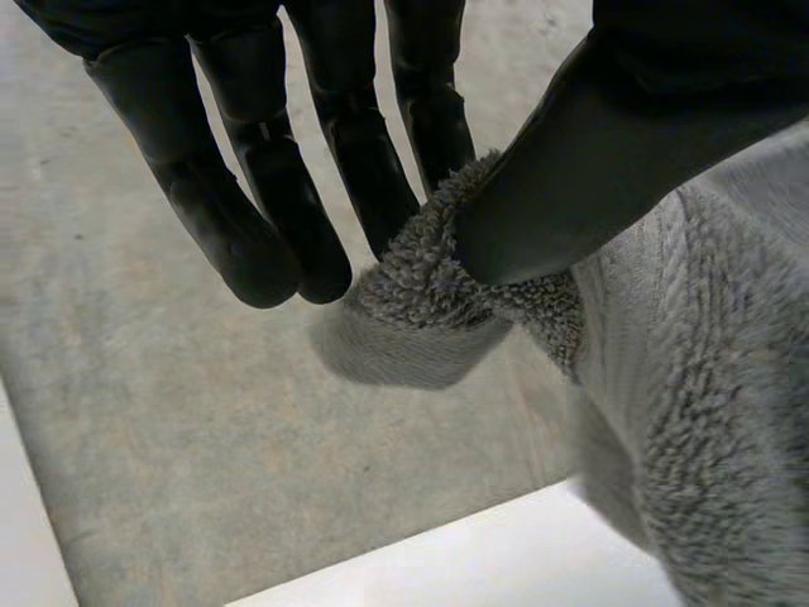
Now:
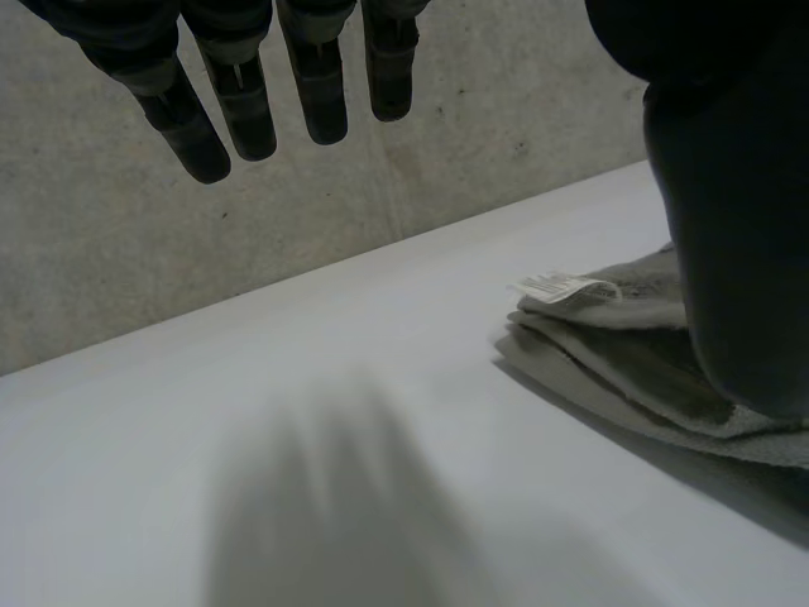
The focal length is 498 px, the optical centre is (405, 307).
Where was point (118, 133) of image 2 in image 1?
[277, 399]
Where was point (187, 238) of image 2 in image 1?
[330, 492]
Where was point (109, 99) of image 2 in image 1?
[272, 370]
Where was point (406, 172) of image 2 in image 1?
[546, 416]
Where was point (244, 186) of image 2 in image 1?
[386, 440]
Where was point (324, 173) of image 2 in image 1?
[463, 423]
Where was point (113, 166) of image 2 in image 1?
[270, 428]
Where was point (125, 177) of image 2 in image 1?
[280, 438]
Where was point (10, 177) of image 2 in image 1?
[187, 443]
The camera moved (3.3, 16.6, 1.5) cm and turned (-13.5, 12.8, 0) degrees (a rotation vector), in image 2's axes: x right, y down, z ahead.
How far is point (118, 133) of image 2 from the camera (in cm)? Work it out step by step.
Match in image 1: (277, 399)
Lens distortion: small
With the camera's turn undone = (277, 399) rotated by (13.5, -12.8, 0) degrees = (152, 283)
Parallax in y = 283 − 133 = 150 px
Pixels from centre = 283 − 307 = -24 px
Depth = (focal length × move down − pixels from centre × move ahead) ÷ parallax = (498 × 16.6 − (-24) × 1.5) ÷ 150 = (8266.8 − (-36)) ÷ 150 = 8302.8 ÷ 150 = 55.4 cm
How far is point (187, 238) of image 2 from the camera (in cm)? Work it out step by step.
Match in image 1: (330, 492)
Lens distortion: small
With the camera's turn undone = (330, 492) rotated by (13.5, -12.8, 0) degrees = (218, 374)
Parallax in y = 374 − 238 = 136 px
Pixels from centre = 374 − 307 = 67 px
Depth = (focal length × move down − pixels from centre × move ahead) ÷ parallax = (498 × 16.6 − 67 × 1.5) ÷ 136 = (8266.8 − 100.5) ÷ 136 = 8166.3 ÷ 136 = 60.0 cm
